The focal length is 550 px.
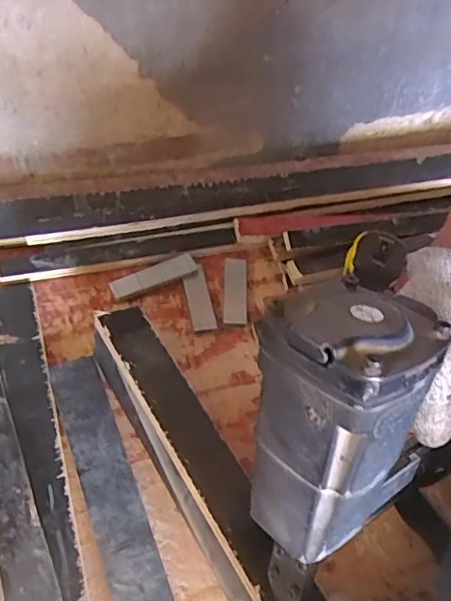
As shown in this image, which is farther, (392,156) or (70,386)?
(392,156)

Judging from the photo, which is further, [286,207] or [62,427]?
[286,207]

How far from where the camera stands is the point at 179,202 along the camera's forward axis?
72.8 cm

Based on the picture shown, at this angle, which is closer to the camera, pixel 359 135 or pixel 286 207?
pixel 286 207

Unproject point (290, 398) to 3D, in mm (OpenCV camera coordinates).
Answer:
(32, 49, 259)

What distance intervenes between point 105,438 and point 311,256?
12.63 inches

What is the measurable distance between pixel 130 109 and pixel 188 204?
0.453 ft

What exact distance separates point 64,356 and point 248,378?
0.191 metres

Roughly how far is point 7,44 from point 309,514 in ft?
1.961

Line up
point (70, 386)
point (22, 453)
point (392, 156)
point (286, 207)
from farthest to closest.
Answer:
point (392, 156) → point (286, 207) → point (70, 386) → point (22, 453)

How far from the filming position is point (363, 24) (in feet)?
2.530

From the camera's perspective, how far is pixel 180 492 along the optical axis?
1.521ft

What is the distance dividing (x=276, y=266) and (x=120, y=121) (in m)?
0.277

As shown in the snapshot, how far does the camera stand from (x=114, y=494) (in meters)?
0.471

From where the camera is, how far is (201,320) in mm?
609

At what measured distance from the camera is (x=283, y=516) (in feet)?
0.962

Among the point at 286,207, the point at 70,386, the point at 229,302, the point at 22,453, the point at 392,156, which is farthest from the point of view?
the point at 392,156

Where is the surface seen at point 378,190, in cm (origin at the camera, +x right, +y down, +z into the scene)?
(21.0, -14.1, 75.4)

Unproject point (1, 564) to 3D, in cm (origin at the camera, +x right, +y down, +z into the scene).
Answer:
(-16.8, 20.1, 39.6)

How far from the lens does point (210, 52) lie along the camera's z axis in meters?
0.739

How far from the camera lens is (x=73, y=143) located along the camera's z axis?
0.759m

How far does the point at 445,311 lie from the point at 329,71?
582 mm

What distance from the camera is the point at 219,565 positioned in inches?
16.73
